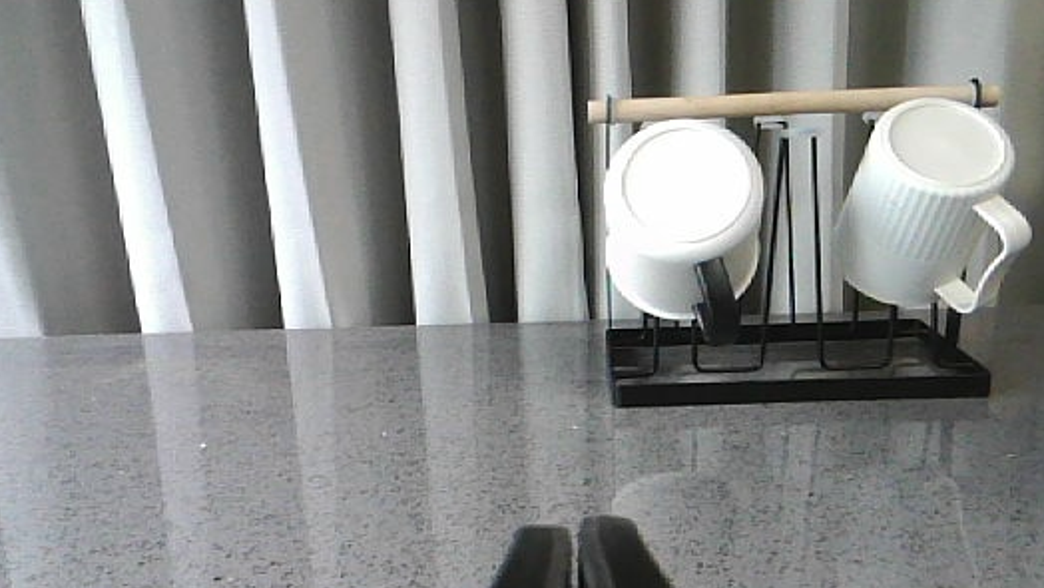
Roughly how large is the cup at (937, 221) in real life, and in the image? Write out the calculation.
Real size: about 11.6 cm
Edges: (904, 306), (979, 113)
Apparent size = sqrt((979 - 904)^2 + (306 - 113)^2) = 207 px
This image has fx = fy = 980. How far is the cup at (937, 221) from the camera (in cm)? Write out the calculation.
Depth = focal length * real size / apparent size = 980 * 11.6 / 207 = 54.9 cm
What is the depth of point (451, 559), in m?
0.41
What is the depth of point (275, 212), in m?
0.77
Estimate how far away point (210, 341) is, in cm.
76.1
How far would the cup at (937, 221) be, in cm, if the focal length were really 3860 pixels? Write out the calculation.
Depth = focal length * real size / apparent size = 3860 * 11.6 / 207 = 216.3 cm
